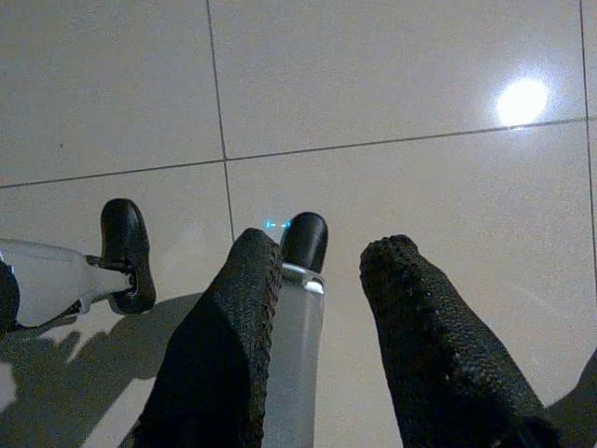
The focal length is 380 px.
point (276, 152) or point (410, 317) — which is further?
point (276, 152)

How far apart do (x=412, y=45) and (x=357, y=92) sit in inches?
4.48

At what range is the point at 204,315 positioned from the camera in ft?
0.21

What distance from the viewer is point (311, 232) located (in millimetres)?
591

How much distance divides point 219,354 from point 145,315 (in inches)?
24.41

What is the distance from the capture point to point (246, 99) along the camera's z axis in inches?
23.81

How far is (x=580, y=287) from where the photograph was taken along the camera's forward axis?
602 mm

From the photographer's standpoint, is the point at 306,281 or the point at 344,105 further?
the point at 344,105

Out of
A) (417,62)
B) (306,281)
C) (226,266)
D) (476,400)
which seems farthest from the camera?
(417,62)

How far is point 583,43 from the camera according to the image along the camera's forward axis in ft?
1.93

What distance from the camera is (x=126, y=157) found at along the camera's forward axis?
0.61 m

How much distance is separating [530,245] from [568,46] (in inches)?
12.64

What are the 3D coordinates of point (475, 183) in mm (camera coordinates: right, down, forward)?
(283, -58, 604)

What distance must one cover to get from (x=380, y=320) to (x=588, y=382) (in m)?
0.72

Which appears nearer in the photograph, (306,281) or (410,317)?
(410,317)

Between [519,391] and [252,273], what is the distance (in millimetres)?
50

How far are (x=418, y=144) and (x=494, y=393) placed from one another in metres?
0.59

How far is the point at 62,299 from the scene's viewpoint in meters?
0.37

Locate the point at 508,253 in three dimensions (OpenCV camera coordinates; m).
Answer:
(0.341, 0.056, 0.608)

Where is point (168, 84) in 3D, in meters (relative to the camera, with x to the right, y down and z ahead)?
(-0.216, -0.220, 0.608)

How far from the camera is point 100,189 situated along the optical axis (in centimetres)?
61.5

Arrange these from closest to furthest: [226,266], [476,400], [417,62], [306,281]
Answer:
[476,400]
[226,266]
[306,281]
[417,62]

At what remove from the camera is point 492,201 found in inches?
23.79
